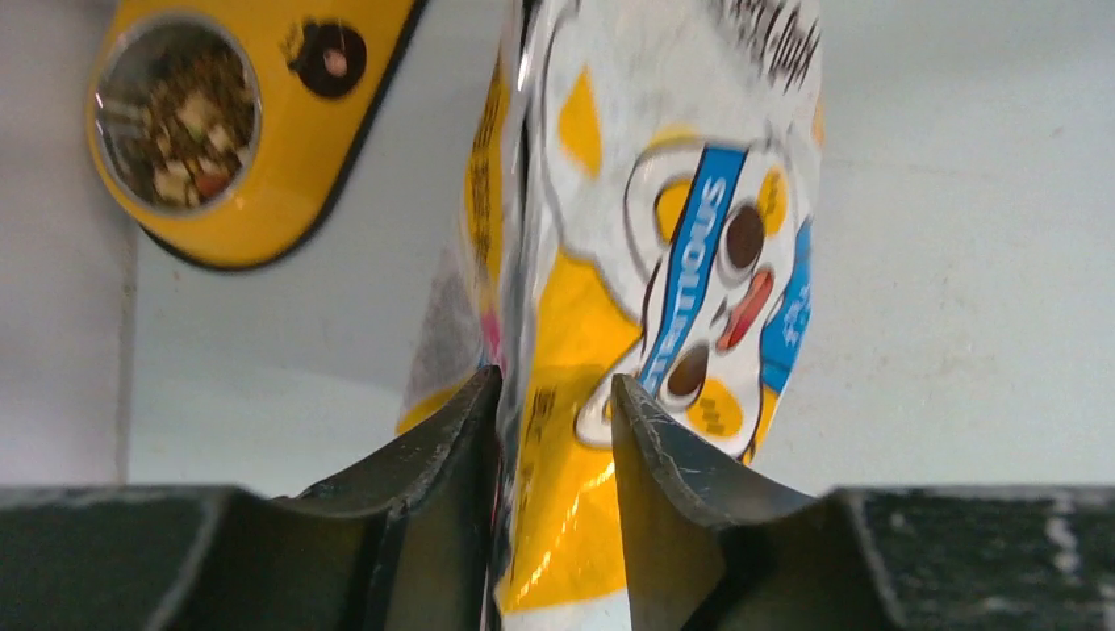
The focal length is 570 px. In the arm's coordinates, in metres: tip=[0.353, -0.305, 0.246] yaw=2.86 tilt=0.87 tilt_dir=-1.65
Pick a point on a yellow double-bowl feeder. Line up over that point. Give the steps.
Yellow double-bowl feeder: pixel (238, 91)
Spot straight below the gripper: (552, 383)
Offset right in the picture ≈ -0.272 m
Offset up in the picture ≈ 0.165 m
Picture right, in the arm's axes = (cos(yaw), sin(yaw)) = (cos(2.86), sin(2.86)) = (-0.961, 0.278)
Picture up, in the arm's axes = (-sin(yaw), cos(yaw)) = (-0.278, -0.961)
Move = offset right · picture right + offset up · picture up = -0.272 · (-0.961, 0.278) + 0.165 · (-0.278, -0.961) = (0.216, -0.234) m
Goal = tip + move = (0.353, -0.305) + (0.216, -0.234) = (0.569, -0.539) m
Distance to move = √(0.216² + (-0.234)²) = 0.318 m
Lined up to begin with (within 0.02 m)? 0.318 ≥ 0.02, so no
